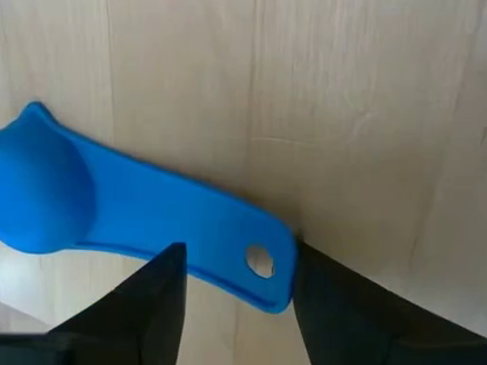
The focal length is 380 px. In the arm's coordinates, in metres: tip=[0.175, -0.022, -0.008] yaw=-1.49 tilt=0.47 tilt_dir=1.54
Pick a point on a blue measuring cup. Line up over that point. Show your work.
Blue measuring cup: pixel (119, 223)
Where the gripper would land: (238, 254)
Gap right in the picture: about -0.045 m
Gap up in the picture: about 0.002 m
Picture right, in the arm's axes = (cos(yaw), sin(yaw)) = (cos(-1.49), sin(-1.49)) = (0.081, -0.997)
Picture up, in the arm's axes = (-sin(yaw), cos(yaw)) = (0.997, 0.081)
Move = gap right * picture right + gap up * picture up = -0.045 * (0.081, -0.997) + 0.002 * (0.997, 0.081) = (-0.002, 0.045) m
Target = tip + move = (0.175, -0.022) + (-0.002, 0.045) = (0.173, 0.023) m
Length of the move = sqrt((-0.002)^2 + 0.045^2) = 0.045 m
Lined up already (within 0.02 m)? 0.045 >= 0.02, so no
